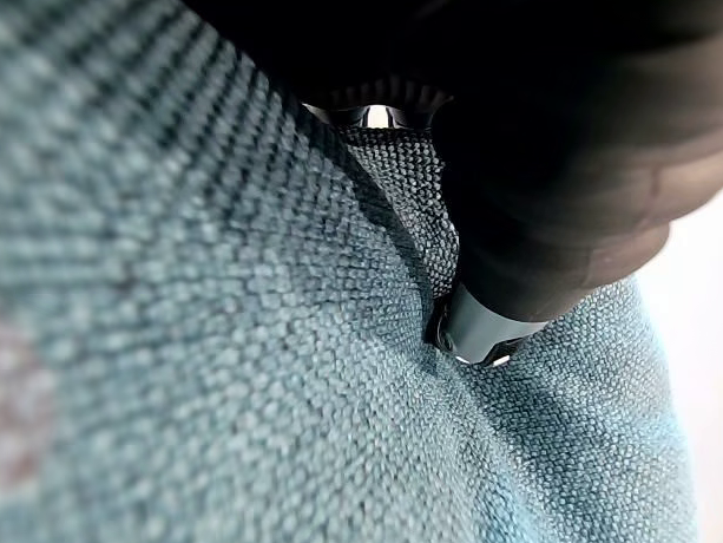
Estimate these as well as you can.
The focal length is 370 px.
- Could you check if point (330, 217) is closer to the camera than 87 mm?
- Yes
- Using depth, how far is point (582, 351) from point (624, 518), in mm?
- They're about 45 mm apart.
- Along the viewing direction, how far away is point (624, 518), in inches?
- Maybe 3.6 in.
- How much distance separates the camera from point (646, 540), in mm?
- Around 90 mm.
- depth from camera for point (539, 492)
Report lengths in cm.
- It's roughly 9.1 cm from the lens.
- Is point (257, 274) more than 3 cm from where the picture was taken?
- Yes
